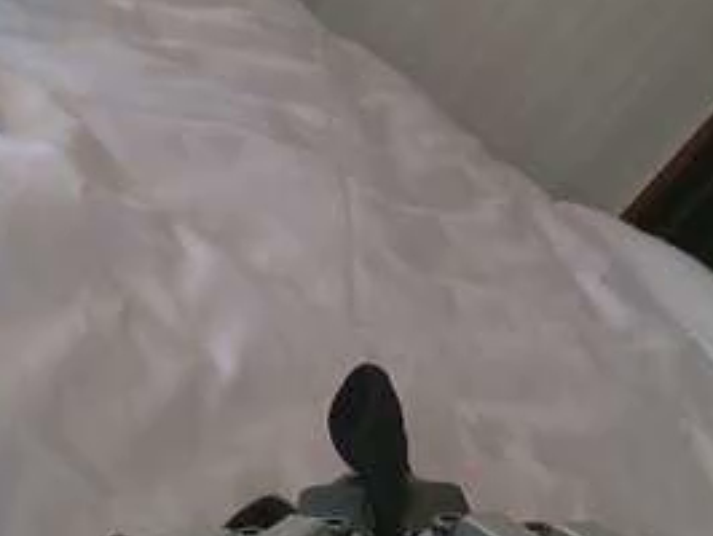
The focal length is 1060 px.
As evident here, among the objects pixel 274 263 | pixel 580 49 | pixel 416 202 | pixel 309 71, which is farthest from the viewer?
pixel 580 49

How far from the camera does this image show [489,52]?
360.9 centimetres

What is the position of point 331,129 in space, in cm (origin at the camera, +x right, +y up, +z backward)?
(-2.2, 11.3, -86.5)

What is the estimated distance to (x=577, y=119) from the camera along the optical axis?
373.7cm

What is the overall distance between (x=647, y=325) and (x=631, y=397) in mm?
277

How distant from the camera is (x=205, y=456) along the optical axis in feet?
1.125

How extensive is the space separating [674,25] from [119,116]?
3.380 meters

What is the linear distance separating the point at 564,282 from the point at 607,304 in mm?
64

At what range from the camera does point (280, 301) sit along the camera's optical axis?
0.471m

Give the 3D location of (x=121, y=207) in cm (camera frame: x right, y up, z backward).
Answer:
(-9.8, 2.5, -43.6)

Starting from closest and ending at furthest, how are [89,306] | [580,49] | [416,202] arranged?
[89,306] < [416,202] < [580,49]

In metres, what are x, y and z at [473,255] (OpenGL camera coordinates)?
(0.092, 0.010, -0.852)

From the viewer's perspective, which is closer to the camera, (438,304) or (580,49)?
(438,304)

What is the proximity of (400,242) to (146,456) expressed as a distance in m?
0.410

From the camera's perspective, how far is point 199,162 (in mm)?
584

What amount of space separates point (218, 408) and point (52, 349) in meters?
0.070

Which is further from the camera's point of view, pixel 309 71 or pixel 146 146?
pixel 309 71

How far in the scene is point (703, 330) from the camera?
4.644ft

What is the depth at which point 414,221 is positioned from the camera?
804 millimetres

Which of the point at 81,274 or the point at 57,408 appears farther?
the point at 81,274

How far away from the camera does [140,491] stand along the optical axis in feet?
1.003

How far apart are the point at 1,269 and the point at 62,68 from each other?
0.936 feet

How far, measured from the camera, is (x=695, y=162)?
3.713m
